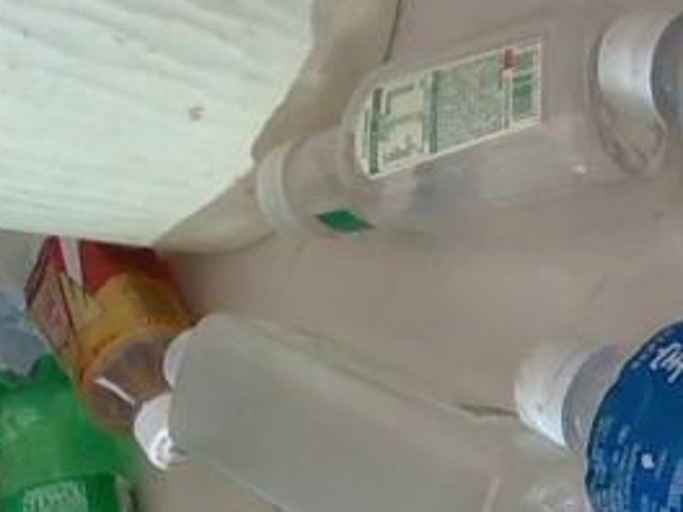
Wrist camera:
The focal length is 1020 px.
**Give me the range from the camera to the surface at (200, 337). Measure in centimetres. Reply in plain English.**
About 39.3 centimeters.

**I want to know how far the surface at (208, 272) is from the surface at (430, 226). Measure in centimetres. Reply in plain English.**
Somewhere around 18.2 centimeters.

**Which one is less deep in the scene, the surface at (138, 285) or the surface at (311, 340)? Reply in plain English.**
The surface at (311, 340) is closest.

**depth check: the surface at (663, 24) vs the surface at (208, 272), which is farther
Reply in plain English.**
My answer is the surface at (208, 272).

